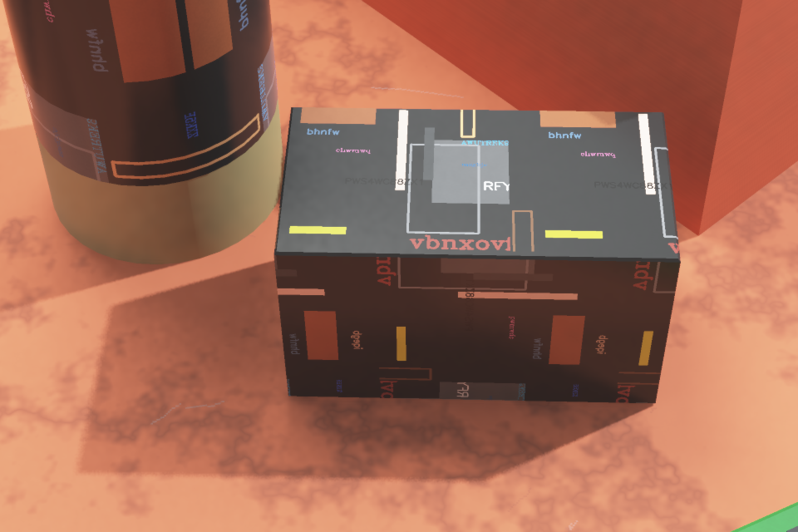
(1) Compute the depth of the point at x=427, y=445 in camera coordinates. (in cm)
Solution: 52.1
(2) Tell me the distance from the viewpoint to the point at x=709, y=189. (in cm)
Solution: 56.5
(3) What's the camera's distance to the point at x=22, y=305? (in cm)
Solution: 56.3
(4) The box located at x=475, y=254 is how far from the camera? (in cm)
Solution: 48.0
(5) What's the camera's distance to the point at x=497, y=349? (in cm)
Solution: 51.2
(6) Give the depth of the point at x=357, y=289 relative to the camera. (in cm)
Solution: 49.2
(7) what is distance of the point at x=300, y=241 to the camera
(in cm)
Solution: 48.4
